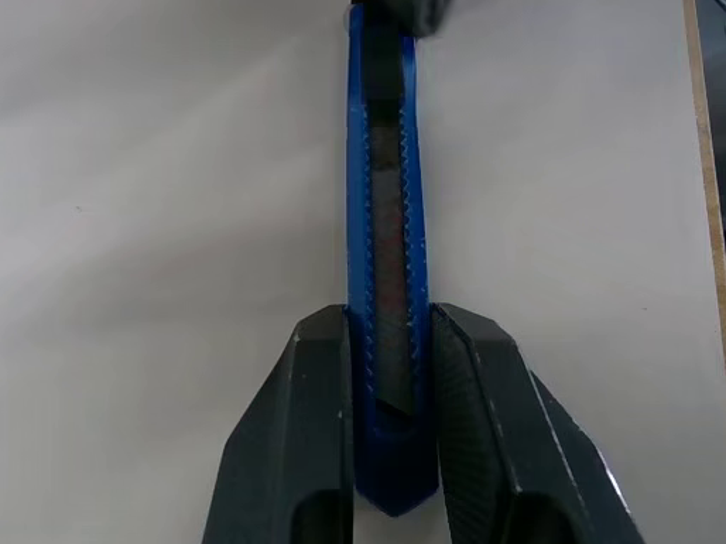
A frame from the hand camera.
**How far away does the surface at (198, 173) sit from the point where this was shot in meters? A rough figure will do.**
approximately 0.12 m

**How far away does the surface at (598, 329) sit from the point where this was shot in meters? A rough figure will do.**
approximately 0.10 m

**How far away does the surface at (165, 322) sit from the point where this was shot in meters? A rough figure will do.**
approximately 0.10 m

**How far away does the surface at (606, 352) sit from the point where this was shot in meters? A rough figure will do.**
approximately 0.10 m

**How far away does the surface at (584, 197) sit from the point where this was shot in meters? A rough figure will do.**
approximately 0.12 m

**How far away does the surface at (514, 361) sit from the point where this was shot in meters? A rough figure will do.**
approximately 0.07 m

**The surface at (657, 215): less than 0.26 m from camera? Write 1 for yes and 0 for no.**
1

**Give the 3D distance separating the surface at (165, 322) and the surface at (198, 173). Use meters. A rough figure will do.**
approximately 0.03 m

